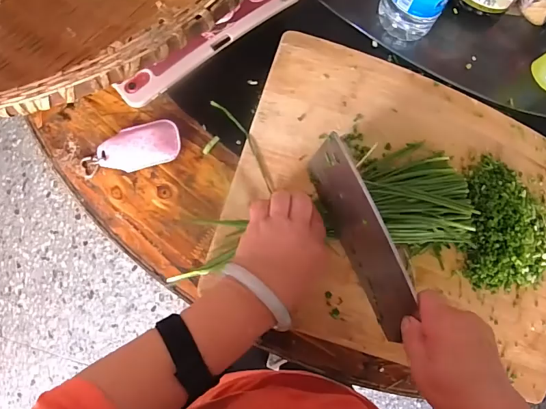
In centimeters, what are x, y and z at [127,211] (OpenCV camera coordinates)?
(-15.8, 0.6, 44.2)

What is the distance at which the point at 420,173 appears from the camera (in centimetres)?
40.9

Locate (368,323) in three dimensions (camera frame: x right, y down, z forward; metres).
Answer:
(0.099, 0.119, 0.410)

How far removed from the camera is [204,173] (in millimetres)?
449

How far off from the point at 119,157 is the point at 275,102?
0.176m

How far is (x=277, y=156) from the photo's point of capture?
16.76 inches

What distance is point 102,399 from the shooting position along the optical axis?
0.253 metres

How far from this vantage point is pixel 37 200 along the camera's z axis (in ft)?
4.117

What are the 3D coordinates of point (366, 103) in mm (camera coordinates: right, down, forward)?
(100, -109, 435)

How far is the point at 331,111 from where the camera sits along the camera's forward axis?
433mm

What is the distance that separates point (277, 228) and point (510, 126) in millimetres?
307

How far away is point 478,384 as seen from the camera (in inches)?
9.94

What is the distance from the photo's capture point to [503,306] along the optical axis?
1.356 feet

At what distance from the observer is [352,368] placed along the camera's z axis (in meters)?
0.423
